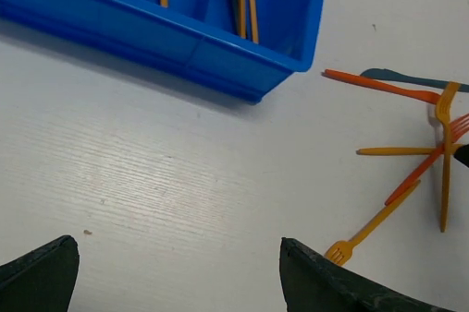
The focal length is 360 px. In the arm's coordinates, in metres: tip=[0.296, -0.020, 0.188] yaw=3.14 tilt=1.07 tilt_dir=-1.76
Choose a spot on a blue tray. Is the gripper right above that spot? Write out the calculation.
Blue tray: pixel (188, 40)
Where the gripper would land: (120, 253)
Error right in the picture ≈ 0.039 m
Error up in the picture ≈ 0.167 m
Picture right, in the arm's axes = (cos(yaw), sin(yaw)) = (cos(3.14), sin(3.14)) = (-1.000, 0.002)
Picture up, in the arm's axes = (-sin(yaw), cos(yaw)) = (-0.002, -1.000)
Move = error right × picture right + error up × picture up = 0.039 × (-1.000, 0.002) + 0.167 × (-0.002, -1.000) = (-0.039, -0.167) m
New position = tip + move = (0.296, -0.020) + (-0.039, -0.167) = (0.257, -0.187) m
Distance to move = √((-0.039)² + (-0.167)²) = 0.171 m
Lined up (within 0.02 m)? 0.171 ≥ 0.02, so no
